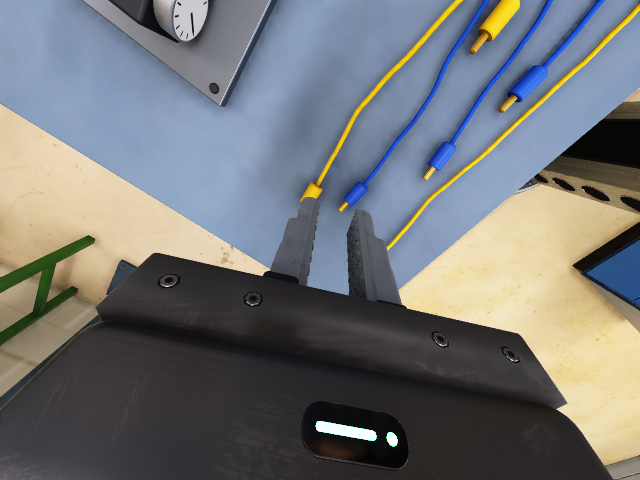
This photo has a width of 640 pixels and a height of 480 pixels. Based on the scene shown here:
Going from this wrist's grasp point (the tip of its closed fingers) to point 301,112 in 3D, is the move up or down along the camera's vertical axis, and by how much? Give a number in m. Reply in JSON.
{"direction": "up", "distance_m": 0.104}

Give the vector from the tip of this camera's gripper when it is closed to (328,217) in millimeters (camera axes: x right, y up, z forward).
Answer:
(1, 11, 114)

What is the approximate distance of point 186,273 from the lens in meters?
0.061

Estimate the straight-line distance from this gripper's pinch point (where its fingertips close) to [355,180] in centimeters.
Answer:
10.9

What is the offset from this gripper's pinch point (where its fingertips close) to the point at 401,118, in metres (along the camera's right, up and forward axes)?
(0.066, 0.098, 0.066)

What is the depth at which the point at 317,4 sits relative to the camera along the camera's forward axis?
18.4 centimetres

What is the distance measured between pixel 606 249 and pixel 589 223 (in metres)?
0.179

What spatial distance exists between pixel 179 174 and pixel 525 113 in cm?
33.7

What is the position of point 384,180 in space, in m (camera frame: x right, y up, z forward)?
(0.067, 0.062, 0.244)

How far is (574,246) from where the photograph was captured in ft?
4.036

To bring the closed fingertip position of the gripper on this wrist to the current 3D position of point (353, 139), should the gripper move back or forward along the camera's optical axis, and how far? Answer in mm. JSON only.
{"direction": "forward", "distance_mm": 76}

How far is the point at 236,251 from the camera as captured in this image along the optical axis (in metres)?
1.323

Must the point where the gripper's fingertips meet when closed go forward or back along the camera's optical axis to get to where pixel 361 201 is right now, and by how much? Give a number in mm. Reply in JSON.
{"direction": "forward", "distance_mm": 104}

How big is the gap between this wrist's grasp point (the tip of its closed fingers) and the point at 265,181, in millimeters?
127

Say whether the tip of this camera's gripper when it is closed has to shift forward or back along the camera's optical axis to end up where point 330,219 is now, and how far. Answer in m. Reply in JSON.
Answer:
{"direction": "forward", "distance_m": 0.115}

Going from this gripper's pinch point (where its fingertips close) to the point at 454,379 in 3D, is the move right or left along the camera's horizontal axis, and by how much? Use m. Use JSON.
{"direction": "right", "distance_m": 0.022}

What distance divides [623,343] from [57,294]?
3636mm

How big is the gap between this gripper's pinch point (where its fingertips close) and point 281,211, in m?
0.125

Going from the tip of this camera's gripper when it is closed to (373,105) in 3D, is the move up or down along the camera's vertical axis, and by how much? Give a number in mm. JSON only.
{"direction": "up", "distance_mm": 107}

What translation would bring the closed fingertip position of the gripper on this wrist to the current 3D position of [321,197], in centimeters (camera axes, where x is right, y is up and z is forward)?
(-0.7, 3.1, 10.3)
